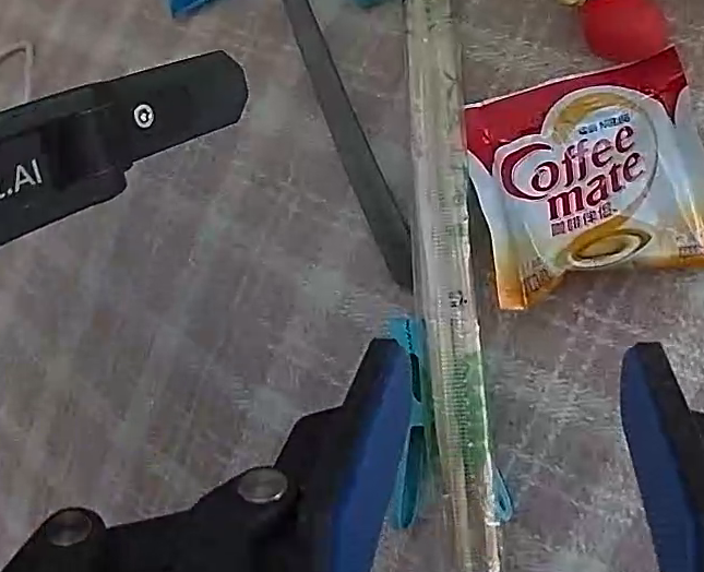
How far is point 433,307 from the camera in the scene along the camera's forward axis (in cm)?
16.6

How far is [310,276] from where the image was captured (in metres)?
0.190

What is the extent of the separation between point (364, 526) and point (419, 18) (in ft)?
0.452

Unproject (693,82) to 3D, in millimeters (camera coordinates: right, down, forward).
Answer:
(84, -50, 145)

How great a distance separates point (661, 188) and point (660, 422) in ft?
0.247

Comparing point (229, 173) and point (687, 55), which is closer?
point (687, 55)

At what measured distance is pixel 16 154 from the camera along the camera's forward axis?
96 mm

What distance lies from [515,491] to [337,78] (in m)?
0.124

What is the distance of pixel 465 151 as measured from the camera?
166mm

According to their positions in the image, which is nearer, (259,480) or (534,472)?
(259,480)

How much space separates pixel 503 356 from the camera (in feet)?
0.534

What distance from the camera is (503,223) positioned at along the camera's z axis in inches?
6.19

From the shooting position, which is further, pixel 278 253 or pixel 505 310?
pixel 278 253

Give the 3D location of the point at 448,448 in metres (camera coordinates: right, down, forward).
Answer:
(0.022, 0.040, 0.161)

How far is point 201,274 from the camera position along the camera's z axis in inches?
8.23

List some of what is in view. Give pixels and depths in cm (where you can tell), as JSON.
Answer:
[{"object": "teal clip", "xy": [417, 439]}, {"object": "long wrapped chopsticks", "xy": [442, 155], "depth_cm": 16.8}]

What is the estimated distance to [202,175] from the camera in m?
0.213

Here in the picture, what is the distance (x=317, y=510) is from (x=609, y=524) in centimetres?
9.7
